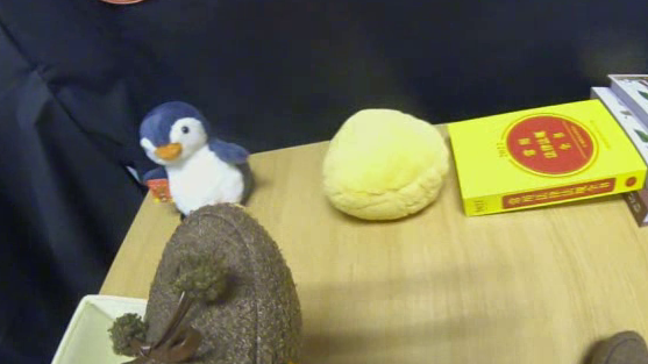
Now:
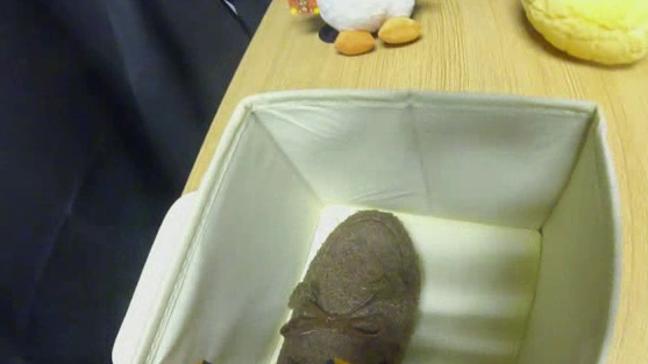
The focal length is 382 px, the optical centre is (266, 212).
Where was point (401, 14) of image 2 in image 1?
[232, 201]
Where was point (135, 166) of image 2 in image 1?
[52, 314]
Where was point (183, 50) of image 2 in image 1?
[91, 211]
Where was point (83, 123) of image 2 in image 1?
[10, 271]
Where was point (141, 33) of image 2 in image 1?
[56, 196]
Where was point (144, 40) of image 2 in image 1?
[59, 202]
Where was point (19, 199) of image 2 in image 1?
out of view
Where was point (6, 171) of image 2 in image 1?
out of view
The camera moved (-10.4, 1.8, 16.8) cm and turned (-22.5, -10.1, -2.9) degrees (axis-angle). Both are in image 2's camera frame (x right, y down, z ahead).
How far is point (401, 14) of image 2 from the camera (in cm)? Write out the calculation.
In image 1: (232, 201)
Lens distortion: too large to triangulate
Depth ≈ 36.9 cm
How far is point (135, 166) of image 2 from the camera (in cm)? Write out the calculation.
In image 1: (52, 314)
Lens distortion: too large to triangulate
Depth ≈ 81.8 cm
